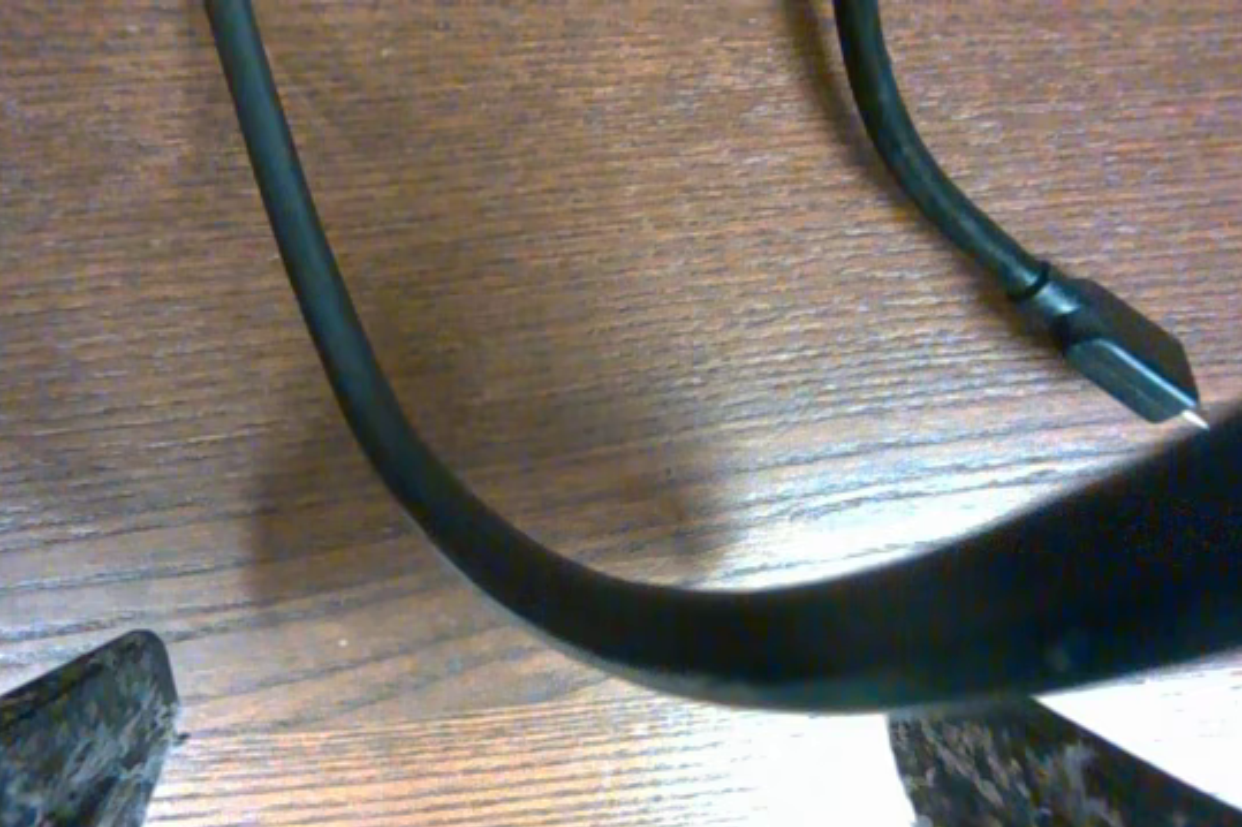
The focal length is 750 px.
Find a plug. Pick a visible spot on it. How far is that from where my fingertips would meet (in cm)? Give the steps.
Where the fingertips would meet: at (541, 681), depth: about 9.5 cm
Plug: at (1116, 346), depth: about 11.5 cm
Ahead = object depth - fingertip depth = 11.5 - 9.5 = 2.0 cm
Right of the fingertips: about 8.9 cm
Down from the fingertips: about -4.5 cm
Total distance = sqrt(ahead^2 + right^2 + down^2) = sqrt(2.0^2 + 8.9^2 + (-4.5)^2) = 10.2 cm
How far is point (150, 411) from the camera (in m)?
0.108
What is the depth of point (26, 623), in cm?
11.0
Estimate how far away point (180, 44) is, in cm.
10.3
